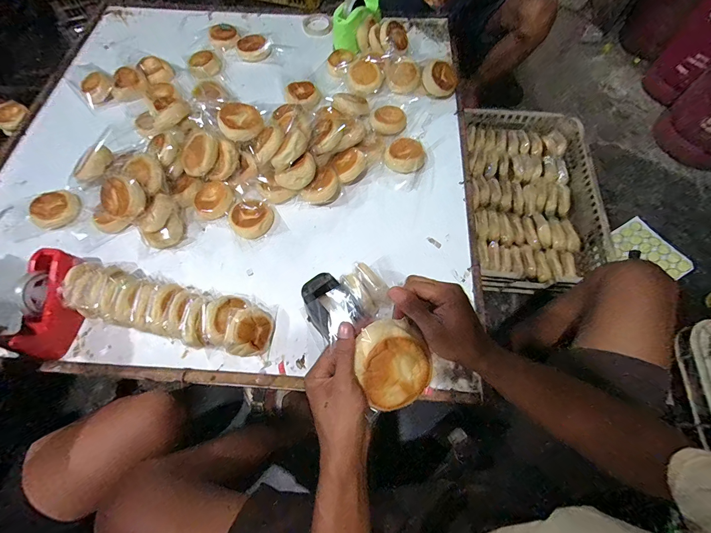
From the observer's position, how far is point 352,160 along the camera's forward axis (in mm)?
777

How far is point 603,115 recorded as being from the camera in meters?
1.286

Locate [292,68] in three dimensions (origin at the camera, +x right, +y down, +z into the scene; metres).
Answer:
(-0.199, -0.623, 0.999)

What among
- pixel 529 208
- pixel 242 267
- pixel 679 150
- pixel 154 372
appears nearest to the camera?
pixel 154 372

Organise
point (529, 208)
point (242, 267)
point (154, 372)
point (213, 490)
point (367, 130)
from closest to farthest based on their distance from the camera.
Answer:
1. point (213, 490)
2. point (154, 372)
3. point (242, 267)
4. point (367, 130)
5. point (529, 208)

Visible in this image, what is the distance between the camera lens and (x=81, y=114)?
897 mm

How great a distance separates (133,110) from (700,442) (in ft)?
4.538

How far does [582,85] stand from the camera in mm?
1308

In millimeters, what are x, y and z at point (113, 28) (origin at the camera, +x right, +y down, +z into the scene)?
(-822, -811, 1080)

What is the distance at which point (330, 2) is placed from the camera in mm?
1604

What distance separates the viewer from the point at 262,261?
0.722 meters

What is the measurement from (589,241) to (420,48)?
79.9cm

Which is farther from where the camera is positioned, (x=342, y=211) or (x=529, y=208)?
(x=529, y=208)

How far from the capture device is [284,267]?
28.17 inches

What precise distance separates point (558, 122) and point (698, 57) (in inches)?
24.39

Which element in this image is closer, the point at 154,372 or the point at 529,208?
the point at 154,372

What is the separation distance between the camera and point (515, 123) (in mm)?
1123

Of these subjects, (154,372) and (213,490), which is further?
(154,372)

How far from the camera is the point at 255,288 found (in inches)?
27.49

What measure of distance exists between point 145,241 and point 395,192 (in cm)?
58.9

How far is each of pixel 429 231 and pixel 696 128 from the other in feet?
3.693

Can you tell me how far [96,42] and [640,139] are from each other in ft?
6.478

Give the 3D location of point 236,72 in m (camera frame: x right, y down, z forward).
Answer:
(-0.382, -0.620, 1.014)
